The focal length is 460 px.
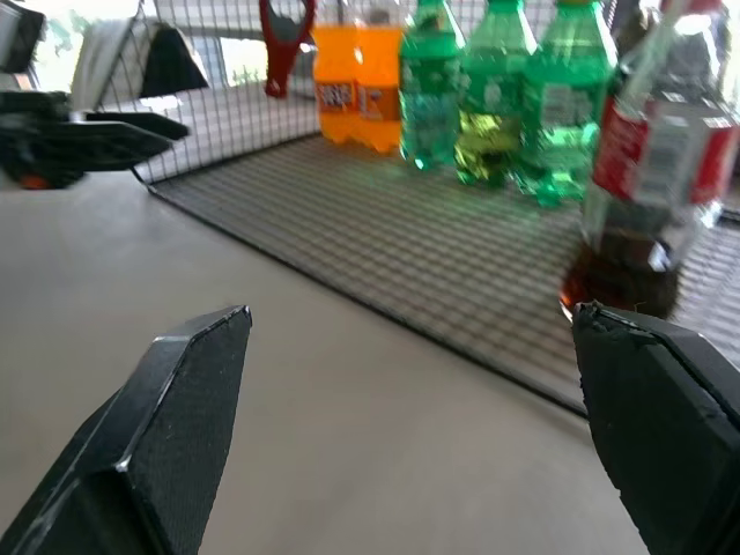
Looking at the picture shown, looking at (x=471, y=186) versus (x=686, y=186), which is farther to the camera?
(x=471, y=186)

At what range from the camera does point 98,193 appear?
0.457 m

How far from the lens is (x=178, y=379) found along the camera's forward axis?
6.8cm

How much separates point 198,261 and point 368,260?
12.3cm

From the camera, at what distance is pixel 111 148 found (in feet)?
1.051

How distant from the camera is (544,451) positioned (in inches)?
7.18

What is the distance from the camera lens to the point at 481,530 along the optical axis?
0.156 meters

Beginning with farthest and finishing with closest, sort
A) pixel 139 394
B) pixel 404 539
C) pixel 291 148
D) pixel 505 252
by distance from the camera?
pixel 291 148, pixel 505 252, pixel 404 539, pixel 139 394

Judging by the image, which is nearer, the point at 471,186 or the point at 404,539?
the point at 404,539

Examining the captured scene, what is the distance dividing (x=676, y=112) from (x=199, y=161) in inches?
18.44

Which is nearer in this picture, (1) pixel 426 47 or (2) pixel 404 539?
(2) pixel 404 539

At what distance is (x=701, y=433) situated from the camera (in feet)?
0.202

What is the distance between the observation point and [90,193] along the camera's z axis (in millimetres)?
459

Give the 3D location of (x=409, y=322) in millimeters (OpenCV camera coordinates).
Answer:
(26, 25, 259)

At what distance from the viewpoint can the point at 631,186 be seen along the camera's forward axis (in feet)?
0.720

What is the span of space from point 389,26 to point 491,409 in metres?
0.377

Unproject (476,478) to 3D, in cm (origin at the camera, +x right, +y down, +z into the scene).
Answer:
(4.3, 7.6, 17.4)

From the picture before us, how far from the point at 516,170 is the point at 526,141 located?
1.47 inches

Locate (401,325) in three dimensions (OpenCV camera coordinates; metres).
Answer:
(0.022, 0.027, 0.259)

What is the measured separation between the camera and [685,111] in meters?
0.196

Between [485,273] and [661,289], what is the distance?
99 mm

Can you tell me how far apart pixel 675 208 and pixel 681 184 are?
12mm

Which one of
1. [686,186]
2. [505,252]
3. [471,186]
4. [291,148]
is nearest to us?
[686,186]
